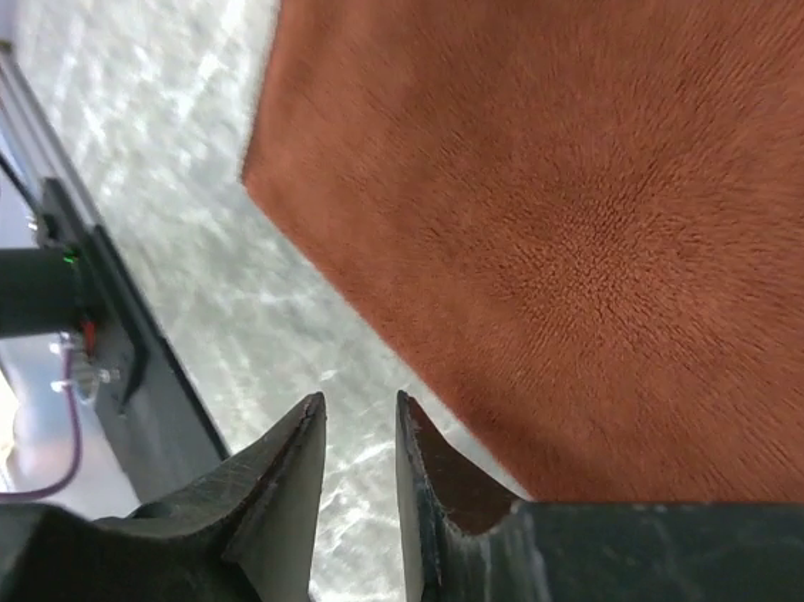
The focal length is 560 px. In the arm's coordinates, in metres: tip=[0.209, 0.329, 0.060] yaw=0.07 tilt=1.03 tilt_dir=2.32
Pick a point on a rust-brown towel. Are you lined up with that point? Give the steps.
Rust-brown towel: at (561, 195)
Going straight down, the gripper lands at: (450, 385)
Gap right in the picture ≈ 0.037 m
Gap up in the picture ≈ 0.055 m
Picture right, in the arm's axes = (cos(yaw), sin(yaw)) = (cos(0.07), sin(0.07)) = (0.998, 0.070)
Picture up, in the arm's axes = (-sin(yaw), cos(yaw)) = (-0.070, 0.998)
Move = gap right × picture right + gap up × picture up = 0.037 × (0.998, 0.070) + 0.055 × (-0.070, 0.998) = (0.033, 0.057) m
Goal = tip + move = (0.209, 0.329) + (0.033, 0.057) = (0.242, 0.386) m
Distance to move = √(0.033² + 0.057²) = 0.066 m
Lined up (within 0.02 m)? 0.066 ≥ 0.02, so no
